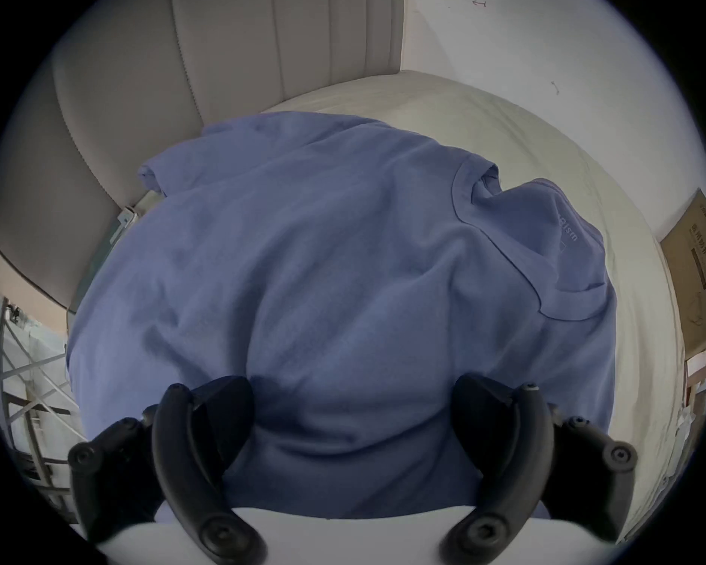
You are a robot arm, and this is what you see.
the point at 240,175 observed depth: 18 centimetres.
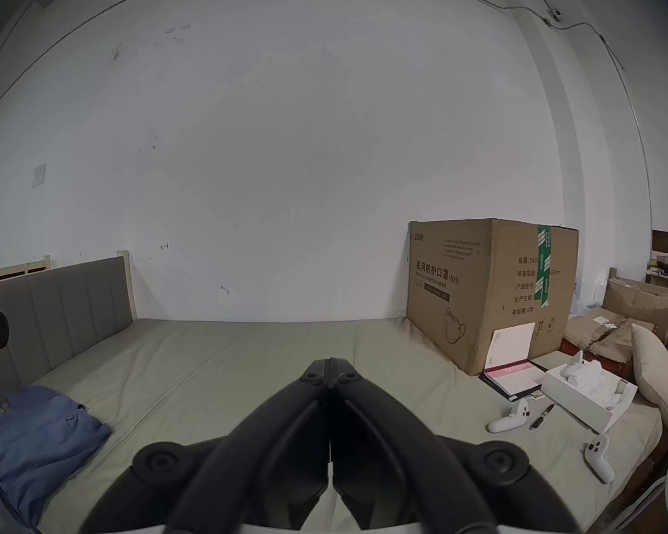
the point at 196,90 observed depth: 93 centimetres.
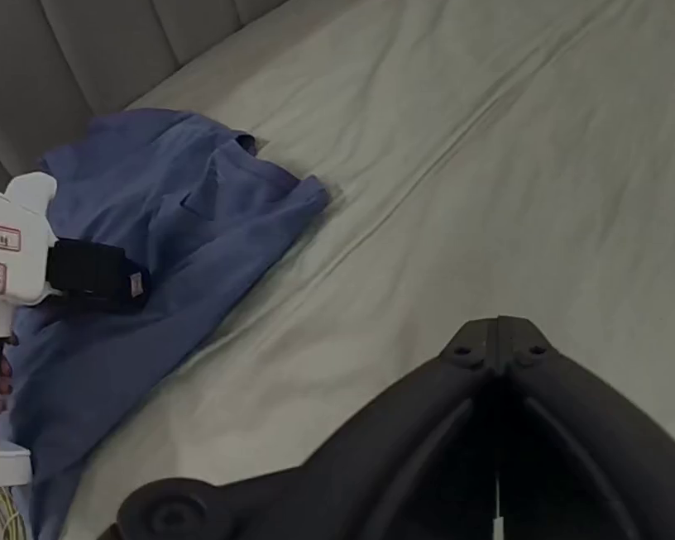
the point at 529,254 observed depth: 29 centimetres.
